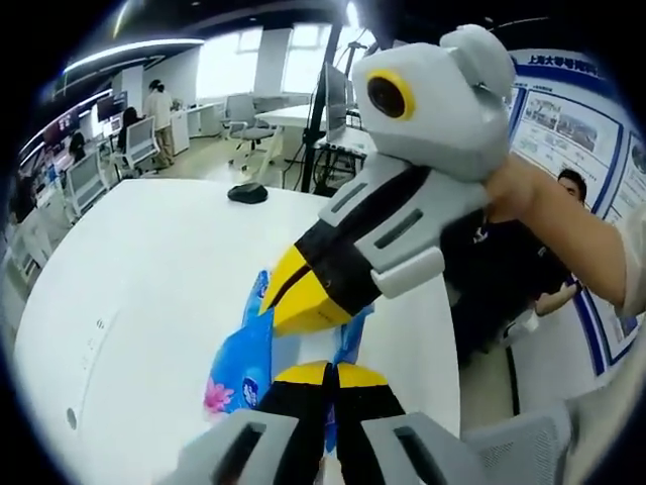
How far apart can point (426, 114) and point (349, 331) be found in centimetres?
12.1

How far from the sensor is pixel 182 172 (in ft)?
6.75

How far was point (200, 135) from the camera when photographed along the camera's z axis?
9.750 ft

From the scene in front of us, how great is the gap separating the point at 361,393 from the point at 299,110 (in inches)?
94.53

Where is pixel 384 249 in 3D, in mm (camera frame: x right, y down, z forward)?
(21, -6, 85)

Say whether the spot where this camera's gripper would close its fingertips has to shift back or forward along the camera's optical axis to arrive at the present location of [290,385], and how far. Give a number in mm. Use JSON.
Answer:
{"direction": "back", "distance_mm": 47}

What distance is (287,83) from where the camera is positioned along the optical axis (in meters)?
2.78

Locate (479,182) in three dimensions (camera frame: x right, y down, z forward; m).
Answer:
(0.064, -0.035, 0.072)

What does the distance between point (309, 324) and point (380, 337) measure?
22.0 cm

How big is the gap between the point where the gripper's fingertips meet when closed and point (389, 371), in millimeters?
177

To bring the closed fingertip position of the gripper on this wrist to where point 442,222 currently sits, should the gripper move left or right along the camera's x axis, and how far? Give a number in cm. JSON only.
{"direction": "right", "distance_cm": 4.6}

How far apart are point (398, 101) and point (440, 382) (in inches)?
12.79

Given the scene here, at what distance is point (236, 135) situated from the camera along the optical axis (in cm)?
197.1

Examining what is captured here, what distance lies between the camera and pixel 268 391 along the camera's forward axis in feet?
0.23

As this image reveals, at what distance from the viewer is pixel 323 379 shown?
87 mm

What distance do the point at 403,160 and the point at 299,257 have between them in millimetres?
79

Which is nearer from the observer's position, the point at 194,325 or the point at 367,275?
the point at 367,275

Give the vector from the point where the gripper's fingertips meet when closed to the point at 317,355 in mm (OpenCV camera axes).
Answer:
(-18, 67, 132)

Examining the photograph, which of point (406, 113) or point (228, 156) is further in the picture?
point (228, 156)

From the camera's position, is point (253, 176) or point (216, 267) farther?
point (253, 176)

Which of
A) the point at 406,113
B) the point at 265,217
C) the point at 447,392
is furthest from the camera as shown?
the point at 265,217

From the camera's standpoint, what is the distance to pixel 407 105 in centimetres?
6.4

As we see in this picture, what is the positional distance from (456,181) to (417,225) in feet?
0.10

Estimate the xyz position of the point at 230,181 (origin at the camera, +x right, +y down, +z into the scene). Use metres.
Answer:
(-1.103, -0.886, 1.978)

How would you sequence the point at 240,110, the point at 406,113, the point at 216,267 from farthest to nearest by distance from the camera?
the point at 240,110, the point at 216,267, the point at 406,113

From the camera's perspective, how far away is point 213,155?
2.46 meters

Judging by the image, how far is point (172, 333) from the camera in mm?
227
